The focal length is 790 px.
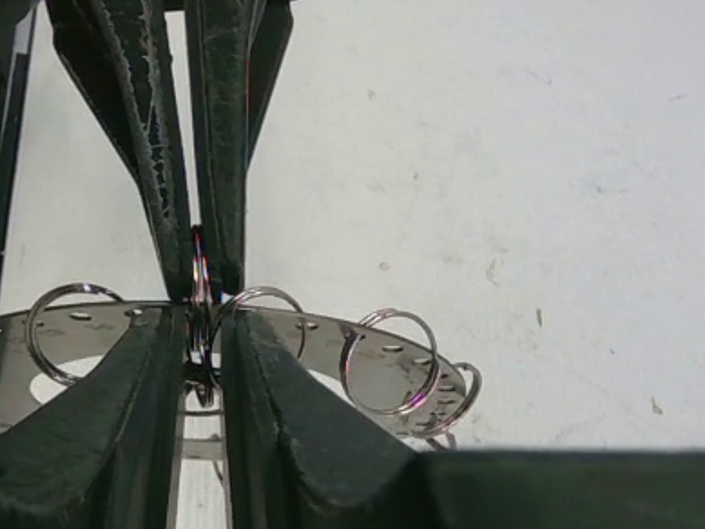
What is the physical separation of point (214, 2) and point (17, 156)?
0.39 meters

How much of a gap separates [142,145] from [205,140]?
0.01m

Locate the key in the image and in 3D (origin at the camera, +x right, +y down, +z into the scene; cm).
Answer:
(198, 250), at (-2.7, -0.2, 13.4)

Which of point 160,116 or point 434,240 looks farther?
point 434,240

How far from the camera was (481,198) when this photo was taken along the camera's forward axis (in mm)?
577

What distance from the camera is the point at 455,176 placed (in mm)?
576

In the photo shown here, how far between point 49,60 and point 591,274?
1.316ft

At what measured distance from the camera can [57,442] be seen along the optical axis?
0.265ft

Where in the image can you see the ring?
(73, 339)

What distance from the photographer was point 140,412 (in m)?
0.10

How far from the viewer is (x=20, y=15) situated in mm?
390

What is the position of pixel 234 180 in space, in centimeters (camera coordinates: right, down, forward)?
(-2.0, -1.4, 13.0)

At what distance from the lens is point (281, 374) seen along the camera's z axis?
110 millimetres

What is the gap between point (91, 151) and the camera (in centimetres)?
48.4

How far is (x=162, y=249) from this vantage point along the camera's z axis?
0.13 metres

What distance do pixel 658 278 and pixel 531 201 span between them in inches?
4.09

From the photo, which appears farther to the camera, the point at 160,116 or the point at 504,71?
the point at 504,71

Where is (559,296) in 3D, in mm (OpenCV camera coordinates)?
(137, 21, 565)

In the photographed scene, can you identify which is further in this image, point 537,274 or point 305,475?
point 537,274
